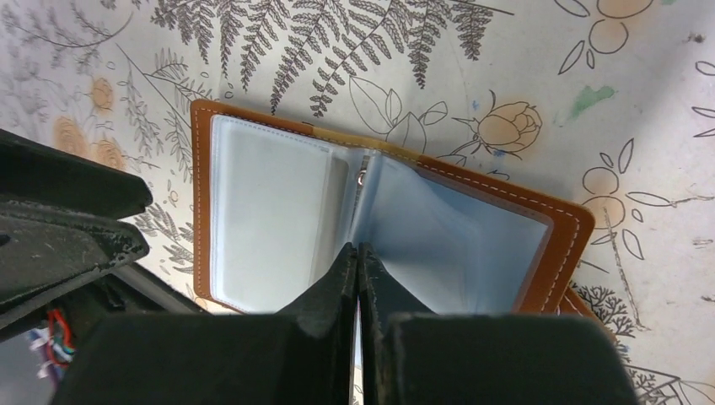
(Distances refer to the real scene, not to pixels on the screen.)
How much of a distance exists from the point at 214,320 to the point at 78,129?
0.26m

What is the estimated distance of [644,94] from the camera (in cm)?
10.1

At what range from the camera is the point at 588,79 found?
0.11m

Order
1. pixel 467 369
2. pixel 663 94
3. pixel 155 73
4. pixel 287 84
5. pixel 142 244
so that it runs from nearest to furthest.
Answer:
pixel 467 369 < pixel 663 94 < pixel 142 244 < pixel 287 84 < pixel 155 73

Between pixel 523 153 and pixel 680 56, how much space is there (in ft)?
0.15

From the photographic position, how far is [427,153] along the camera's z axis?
0.13m

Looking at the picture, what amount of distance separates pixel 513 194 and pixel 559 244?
0.069 ft

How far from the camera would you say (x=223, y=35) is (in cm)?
15.9

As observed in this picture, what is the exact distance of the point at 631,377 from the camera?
0.400ft

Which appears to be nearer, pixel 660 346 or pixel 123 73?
pixel 660 346

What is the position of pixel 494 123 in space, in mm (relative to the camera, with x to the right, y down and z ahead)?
(44, -27, 120)

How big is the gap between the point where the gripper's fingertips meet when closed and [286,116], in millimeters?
65

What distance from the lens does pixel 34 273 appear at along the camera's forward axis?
110mm

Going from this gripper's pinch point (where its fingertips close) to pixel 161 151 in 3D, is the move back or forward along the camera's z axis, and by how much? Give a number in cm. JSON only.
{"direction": "forward", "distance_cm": 4.8}

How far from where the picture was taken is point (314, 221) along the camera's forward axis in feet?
0.48

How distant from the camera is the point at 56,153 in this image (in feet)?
0.45

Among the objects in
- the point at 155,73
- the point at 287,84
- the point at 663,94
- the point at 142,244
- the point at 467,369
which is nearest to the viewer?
the point at 467,369

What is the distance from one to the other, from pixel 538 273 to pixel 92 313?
0.30 meters

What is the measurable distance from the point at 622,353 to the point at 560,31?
10.6cm

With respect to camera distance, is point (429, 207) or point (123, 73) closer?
point (429, 207)

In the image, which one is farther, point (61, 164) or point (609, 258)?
point (61, 164)

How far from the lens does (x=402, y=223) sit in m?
0.13

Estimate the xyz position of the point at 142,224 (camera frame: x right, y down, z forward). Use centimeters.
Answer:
(-13.4, 1.1, 22.3)

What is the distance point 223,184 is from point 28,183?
0.07 meters

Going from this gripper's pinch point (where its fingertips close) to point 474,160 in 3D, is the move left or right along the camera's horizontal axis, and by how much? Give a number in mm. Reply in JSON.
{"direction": "right", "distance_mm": 40}

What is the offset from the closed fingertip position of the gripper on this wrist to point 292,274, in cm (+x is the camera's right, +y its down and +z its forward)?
(-2.9, 1.1, 1.0)

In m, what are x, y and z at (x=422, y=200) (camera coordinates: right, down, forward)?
(0.022, -0.002, 0.127)
